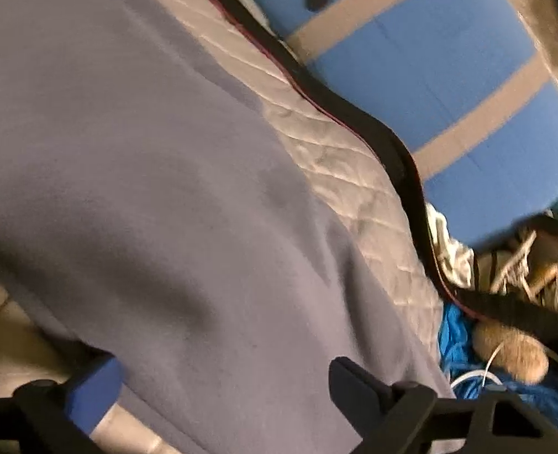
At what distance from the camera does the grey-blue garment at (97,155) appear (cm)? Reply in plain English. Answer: The range from the camera to the grey-blue garment at (97,155) is 16.6 cm.
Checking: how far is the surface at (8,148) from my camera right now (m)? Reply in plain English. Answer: The surface at (8,148) appears at a camera distance of 0.137 m.
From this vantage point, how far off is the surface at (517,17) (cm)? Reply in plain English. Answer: The surface at (517,17) sits 48.3 cm from the camera.
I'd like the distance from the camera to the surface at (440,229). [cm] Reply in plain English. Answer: Measured from the camera, the surface at (440,229) is 52.3 cm away.
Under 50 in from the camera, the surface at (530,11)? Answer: Yep
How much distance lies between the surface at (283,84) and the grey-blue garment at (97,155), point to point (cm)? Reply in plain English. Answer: The distance of the surface at (283,84) from the grey-blue garment at (97,155) is about 31.8 cm.
